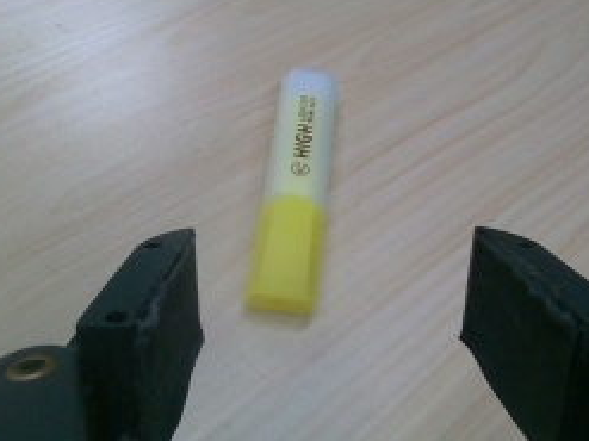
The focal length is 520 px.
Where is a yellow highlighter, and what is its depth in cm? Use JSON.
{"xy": [282, 289], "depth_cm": 17.1}
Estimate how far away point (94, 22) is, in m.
0.262
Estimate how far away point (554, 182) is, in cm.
23.2
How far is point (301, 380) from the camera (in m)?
0.167
